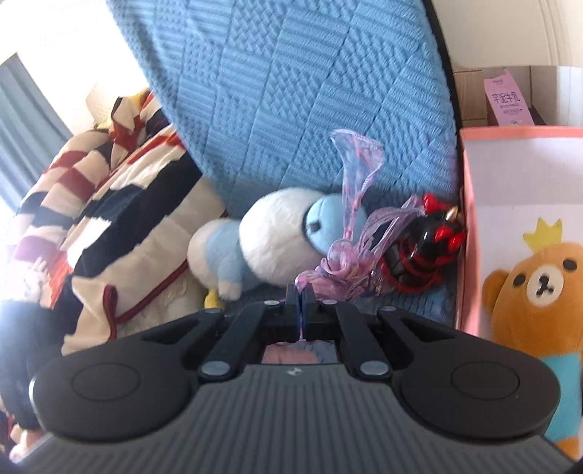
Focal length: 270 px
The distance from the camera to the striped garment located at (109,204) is 48.7 cm.
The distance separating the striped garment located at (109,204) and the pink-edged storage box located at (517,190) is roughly 72.8 cm.
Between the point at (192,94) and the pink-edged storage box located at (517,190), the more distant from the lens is the point at (192,94).
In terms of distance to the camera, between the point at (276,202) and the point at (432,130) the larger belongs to the point at (276,202).
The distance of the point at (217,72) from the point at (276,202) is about 17.7 cm.
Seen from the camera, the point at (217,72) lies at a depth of 27.9 cm.
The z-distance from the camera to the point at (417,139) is 23.5 cm.
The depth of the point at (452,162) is 23.4 cm.
